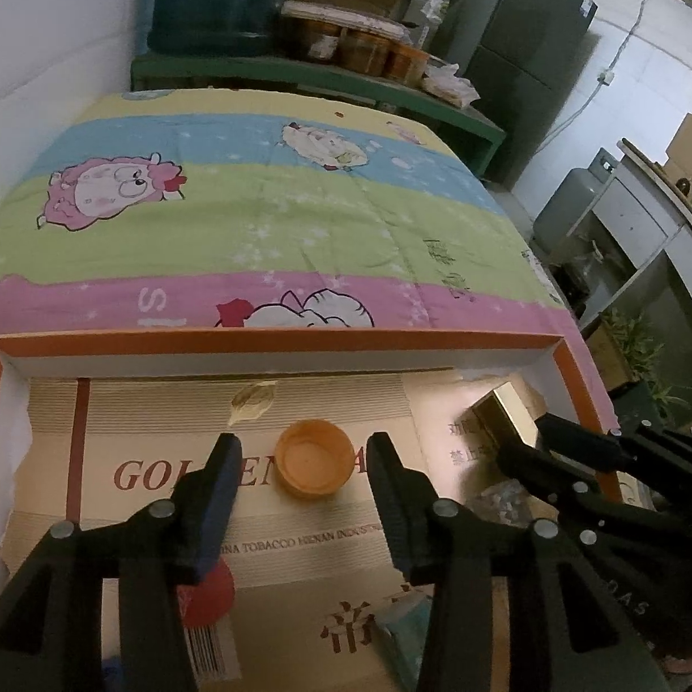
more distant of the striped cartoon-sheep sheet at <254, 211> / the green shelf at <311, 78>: green shelf
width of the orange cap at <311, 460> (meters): 0.03
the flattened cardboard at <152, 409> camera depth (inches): 5
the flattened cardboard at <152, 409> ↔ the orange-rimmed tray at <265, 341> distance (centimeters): 5
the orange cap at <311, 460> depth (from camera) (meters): 0.13
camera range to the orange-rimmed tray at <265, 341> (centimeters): 13
